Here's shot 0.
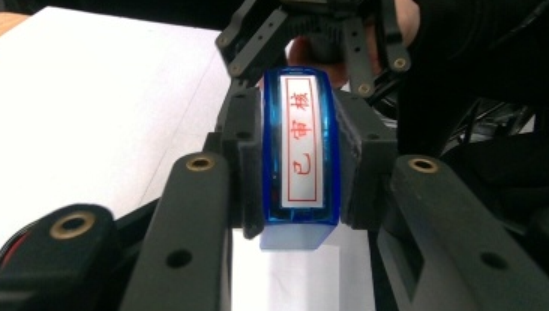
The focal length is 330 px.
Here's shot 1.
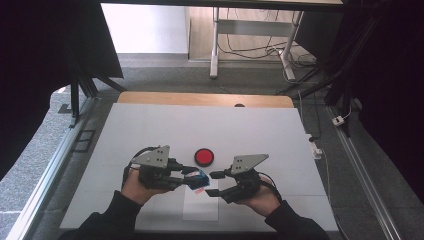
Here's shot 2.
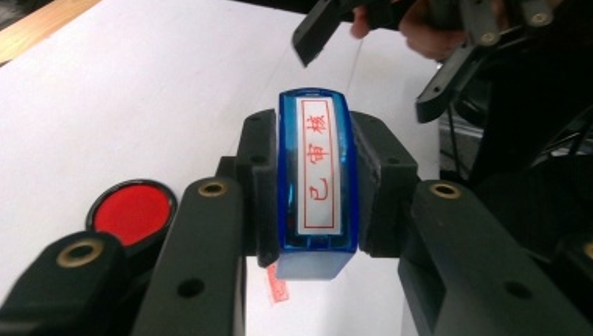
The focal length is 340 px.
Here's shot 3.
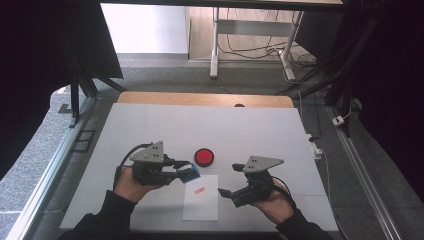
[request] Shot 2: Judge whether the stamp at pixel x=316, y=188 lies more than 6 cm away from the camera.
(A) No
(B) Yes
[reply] (B) Yes
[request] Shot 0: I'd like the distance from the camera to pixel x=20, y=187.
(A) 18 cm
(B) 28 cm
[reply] (B) 28 cm
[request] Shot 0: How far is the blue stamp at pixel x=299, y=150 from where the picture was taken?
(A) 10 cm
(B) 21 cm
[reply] (A) 10 cm
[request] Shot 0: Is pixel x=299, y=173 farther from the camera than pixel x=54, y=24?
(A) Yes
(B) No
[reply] (B) No
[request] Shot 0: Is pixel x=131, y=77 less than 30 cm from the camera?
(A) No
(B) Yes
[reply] (A) No
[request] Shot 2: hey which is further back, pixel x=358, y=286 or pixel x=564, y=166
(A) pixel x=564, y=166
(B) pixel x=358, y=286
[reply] (A) pixel x=564, y=166
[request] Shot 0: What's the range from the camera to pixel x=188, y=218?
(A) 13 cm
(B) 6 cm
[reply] (B) 6 cm
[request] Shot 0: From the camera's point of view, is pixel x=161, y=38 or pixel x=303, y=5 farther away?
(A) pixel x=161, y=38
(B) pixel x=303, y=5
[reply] (A) pixel x=161, y=38
